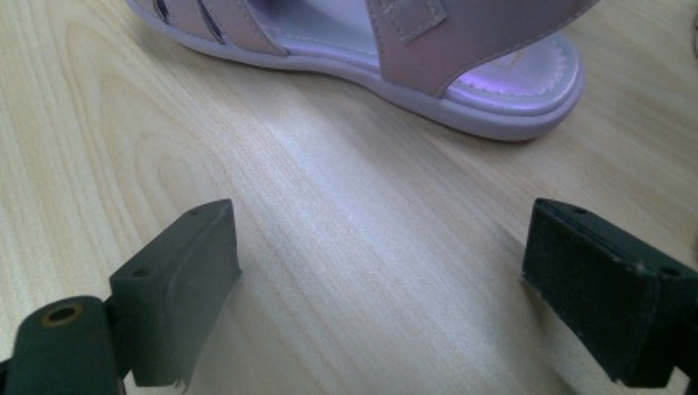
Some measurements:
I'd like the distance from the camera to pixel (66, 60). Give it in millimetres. About 145 millimetres
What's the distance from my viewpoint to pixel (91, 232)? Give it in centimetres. About 10.8 centimetres
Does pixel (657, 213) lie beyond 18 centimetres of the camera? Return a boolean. False
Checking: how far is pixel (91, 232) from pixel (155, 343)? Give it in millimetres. About 67 millimetres
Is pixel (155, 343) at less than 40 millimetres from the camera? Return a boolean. False
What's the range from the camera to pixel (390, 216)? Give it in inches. About 4.3 inches
